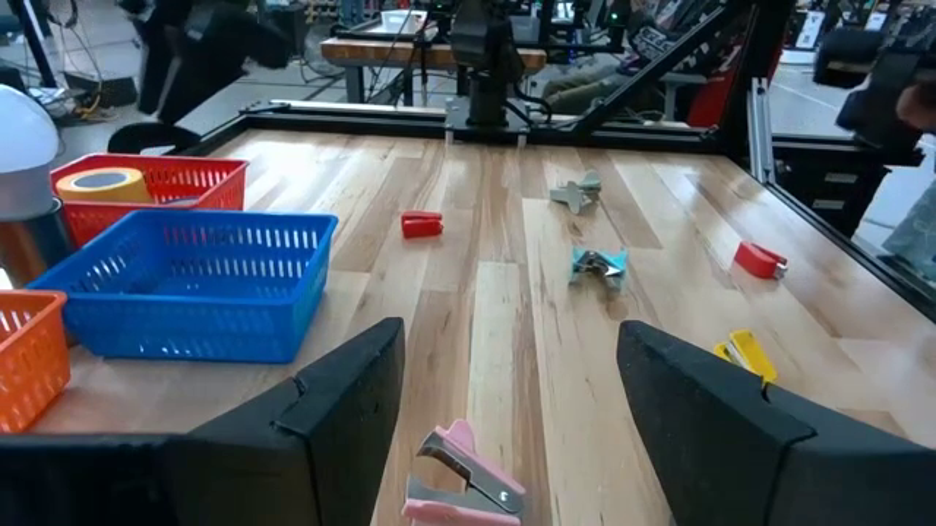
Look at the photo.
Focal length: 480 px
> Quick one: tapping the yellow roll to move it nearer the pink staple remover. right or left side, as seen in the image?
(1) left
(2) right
1
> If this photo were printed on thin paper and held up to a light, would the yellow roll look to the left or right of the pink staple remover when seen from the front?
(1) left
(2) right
1
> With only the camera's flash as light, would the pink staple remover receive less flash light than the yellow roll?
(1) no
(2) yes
1
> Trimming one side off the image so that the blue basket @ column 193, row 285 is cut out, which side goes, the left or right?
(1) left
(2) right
1
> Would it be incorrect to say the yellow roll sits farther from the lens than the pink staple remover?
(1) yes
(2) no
2
